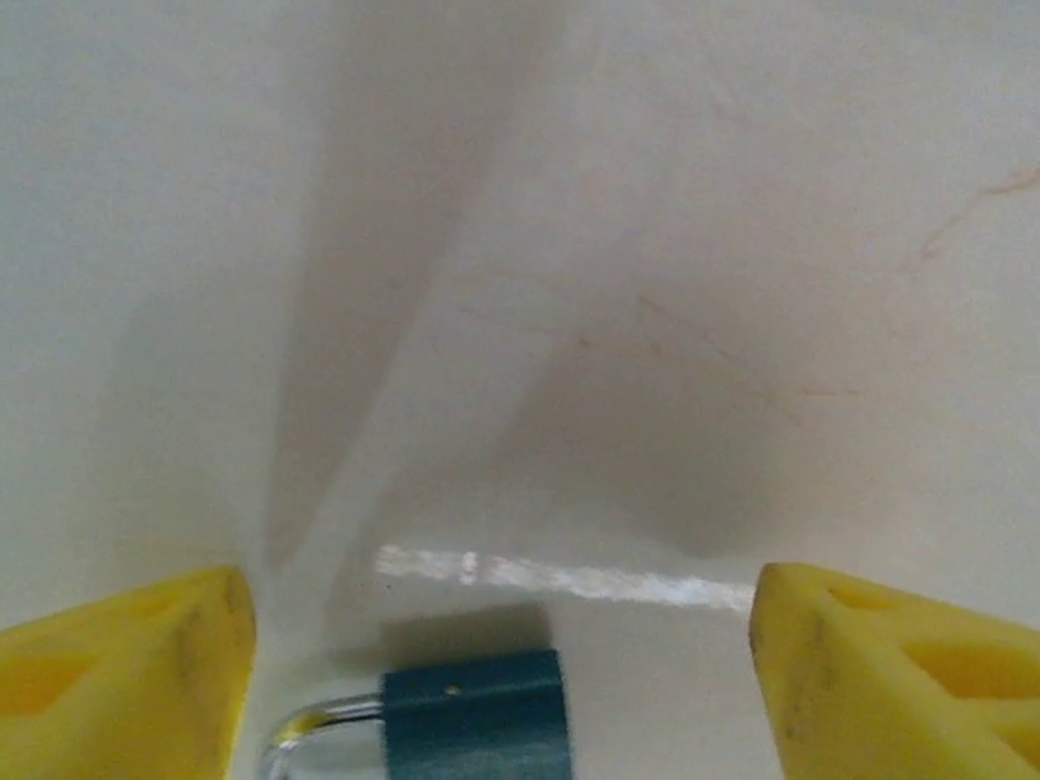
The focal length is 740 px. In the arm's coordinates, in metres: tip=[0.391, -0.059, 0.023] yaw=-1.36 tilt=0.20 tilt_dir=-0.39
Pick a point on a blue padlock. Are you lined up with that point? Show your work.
Blue padlock: at (474, 724)
Going straight down, the gripper lands at: (498, 585)
Offset right in the image ≈ -0.004 m
Offset up in the image ≈ -0.014 m
Image right, in the arm's axes = (cos(yaw), sin(yaw)) = (cos(-1.36), sin(-1.36)) = (0.209, -0.978)
Image up, in the arm's axes = (-sin(yaw), cos(yaw)) = (0.978, 0.209)
Move = offset right × image right + offset up × image up = -0.004 × (0.209, -0.978) + (-0.014) × (0.978, 0.209) = (-0.015, 0.001) m
Target = tip + move = (0.391, -0.059) + (-0.015, 0.001) = (0.376, -0.058) m
Length of the move = √((-0.015)² + 0.001²) = 0.015 m
Lined up (within 0.02 m)? 0.015 < 0.02, so yes
